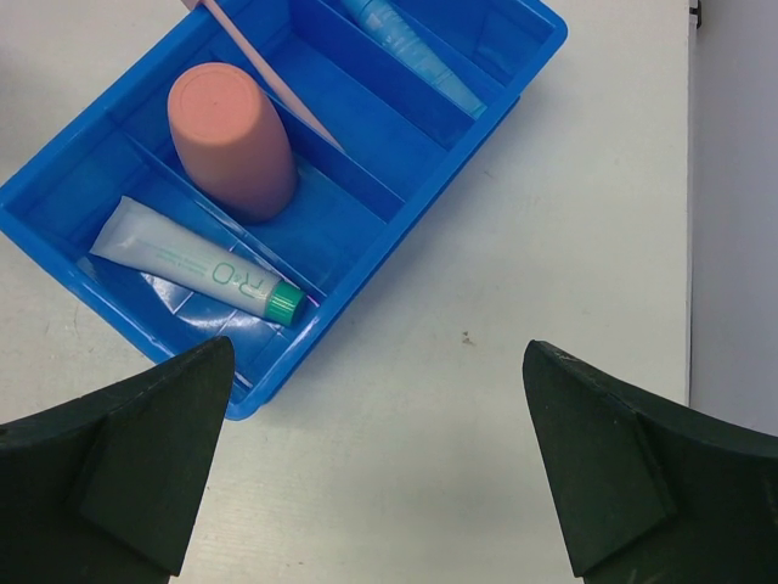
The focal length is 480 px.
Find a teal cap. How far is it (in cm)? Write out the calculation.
Pixel: (285, 307)
Endpoints: (279, 322), (292, 284)
Span in the image = √((292 - 279)² + (322 - 284)²) = 40 px
Actual span ≈ 2.8 cm
Depth = focal length × actual span / span in the image = 480 × 2.8 / 40 = 33.6 cm
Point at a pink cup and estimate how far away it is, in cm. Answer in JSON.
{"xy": [231, 140], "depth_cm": 27.0}
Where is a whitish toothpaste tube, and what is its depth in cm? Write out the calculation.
Pixel: (139, 237)
Endpoints: (105, 223), (297, 319)
Span in the image = √((297 - 105)² + (319 - 223)²) = 215 px
Actual span ≈ 16.0 cm
Depth = focal length × actual span / span in the image = 480 × 16.0 / 215 = 35.7 cm
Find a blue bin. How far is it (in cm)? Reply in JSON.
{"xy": [406, 139], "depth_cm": 39.2}
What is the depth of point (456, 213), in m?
0.39
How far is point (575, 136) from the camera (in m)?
0.41
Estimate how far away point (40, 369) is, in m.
0.34
